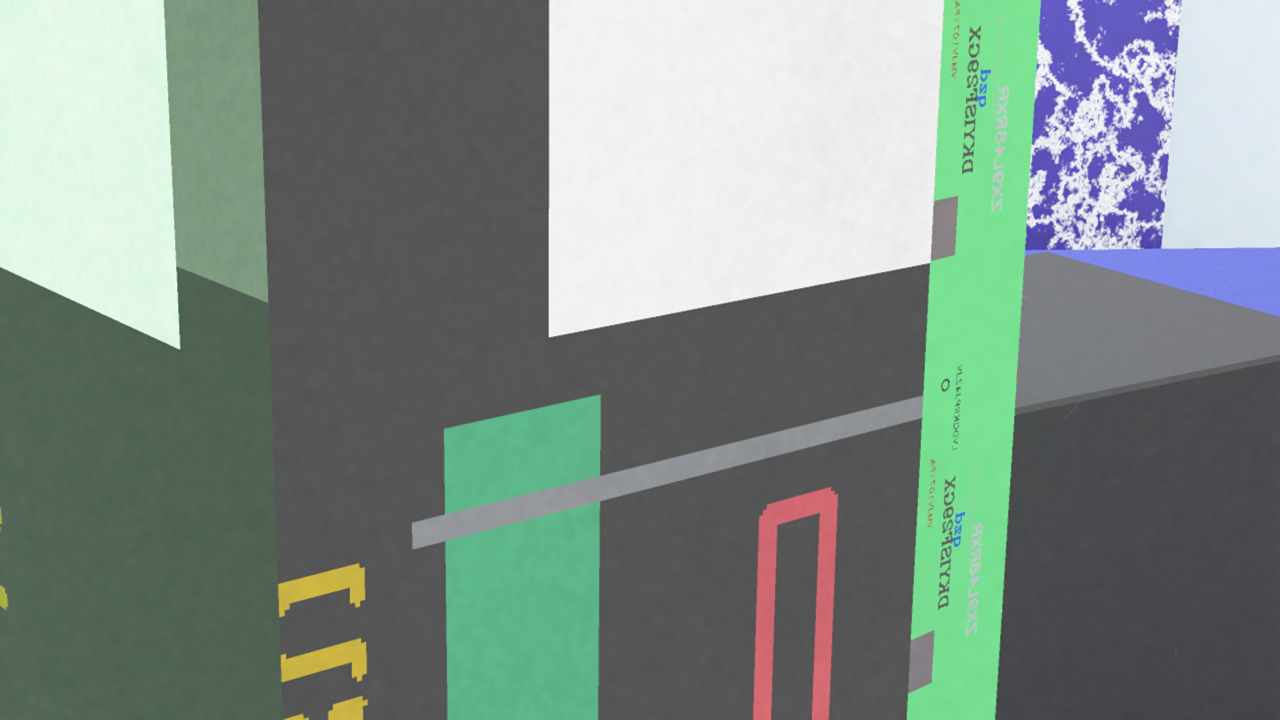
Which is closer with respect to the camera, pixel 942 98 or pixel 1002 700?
pixel 942 98

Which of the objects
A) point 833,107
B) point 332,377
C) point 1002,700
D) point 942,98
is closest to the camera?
point 332,377

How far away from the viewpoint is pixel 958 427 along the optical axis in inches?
10.64

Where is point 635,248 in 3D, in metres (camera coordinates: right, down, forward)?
(0.000, -0.007, 0.140)

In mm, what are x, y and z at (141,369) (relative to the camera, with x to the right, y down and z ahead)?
(-32, 1, 138)

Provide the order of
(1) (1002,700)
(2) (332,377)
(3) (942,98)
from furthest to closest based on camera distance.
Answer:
1. (1) (1002,700)
2. (3) (942,98)
3. (2) (332,377)

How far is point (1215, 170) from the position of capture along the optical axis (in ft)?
14.652

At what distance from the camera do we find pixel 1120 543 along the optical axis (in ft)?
1.144

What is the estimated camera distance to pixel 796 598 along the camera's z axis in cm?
15.7

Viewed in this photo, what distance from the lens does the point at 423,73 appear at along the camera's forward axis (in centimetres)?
12.6

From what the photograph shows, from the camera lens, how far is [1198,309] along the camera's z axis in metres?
0.389

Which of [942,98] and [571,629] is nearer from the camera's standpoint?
[571,629]

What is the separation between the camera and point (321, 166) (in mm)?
123

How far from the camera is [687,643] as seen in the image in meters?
0.151

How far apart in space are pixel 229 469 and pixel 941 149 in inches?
5.64

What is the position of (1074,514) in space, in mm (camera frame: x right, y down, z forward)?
(69, 25, 341)

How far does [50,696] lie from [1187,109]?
4.568 m

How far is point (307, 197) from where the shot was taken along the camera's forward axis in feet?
0.404

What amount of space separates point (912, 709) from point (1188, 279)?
0.468 m
